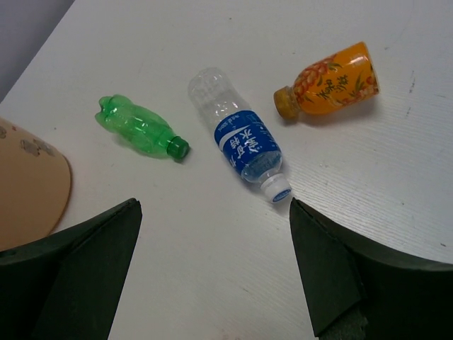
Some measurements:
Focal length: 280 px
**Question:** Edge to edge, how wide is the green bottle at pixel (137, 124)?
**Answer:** For the green bottle at pixel (137, 124), the width is 5.9 cm.

